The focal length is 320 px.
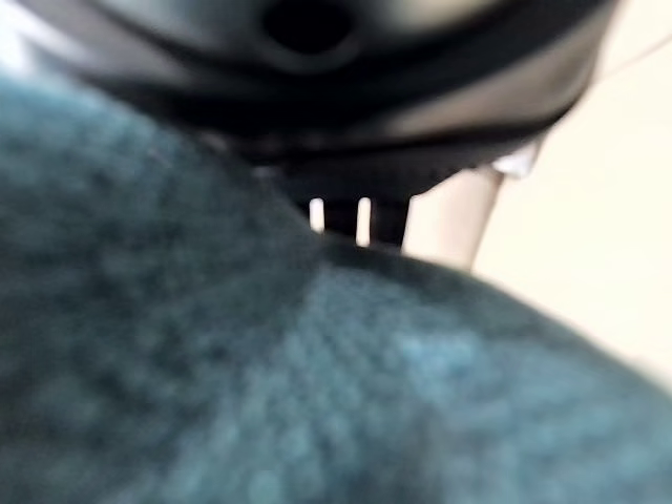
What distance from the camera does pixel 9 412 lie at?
0.041 meters

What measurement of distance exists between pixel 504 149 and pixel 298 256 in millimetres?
54

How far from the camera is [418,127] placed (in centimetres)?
5.9

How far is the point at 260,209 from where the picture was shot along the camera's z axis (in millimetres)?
68

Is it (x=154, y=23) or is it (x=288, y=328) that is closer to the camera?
(x=154, y=23)

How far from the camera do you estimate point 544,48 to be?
2.13 inches

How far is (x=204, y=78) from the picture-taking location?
0.185ft

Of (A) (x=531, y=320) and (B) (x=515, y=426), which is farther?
(A) (x=531, y=320)

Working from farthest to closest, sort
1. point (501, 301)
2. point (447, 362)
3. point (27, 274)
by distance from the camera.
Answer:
point (501, 301), point (447, 362), point (27, 274)

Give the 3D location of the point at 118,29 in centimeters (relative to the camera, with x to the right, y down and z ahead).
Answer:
(-3.5, -3.7, 5.0)

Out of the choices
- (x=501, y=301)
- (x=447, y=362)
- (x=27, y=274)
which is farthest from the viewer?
(x=501, y=301)

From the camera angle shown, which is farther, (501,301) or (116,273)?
(501,301)

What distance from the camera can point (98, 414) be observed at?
32 millimetres

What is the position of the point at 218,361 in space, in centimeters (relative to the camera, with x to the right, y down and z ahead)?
(-1.6, 1.4, 4.5)

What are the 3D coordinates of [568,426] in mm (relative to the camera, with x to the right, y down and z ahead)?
(25, 17, 33)

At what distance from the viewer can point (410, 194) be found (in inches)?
2.71

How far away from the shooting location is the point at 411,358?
6.2 cm

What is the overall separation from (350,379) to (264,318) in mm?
23

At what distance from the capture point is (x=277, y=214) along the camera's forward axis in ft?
0.247

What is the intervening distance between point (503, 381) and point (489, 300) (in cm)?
3.8

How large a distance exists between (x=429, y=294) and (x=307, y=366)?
3.8 cm

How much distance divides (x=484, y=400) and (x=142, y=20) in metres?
0.076

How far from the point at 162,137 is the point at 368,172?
41 mm
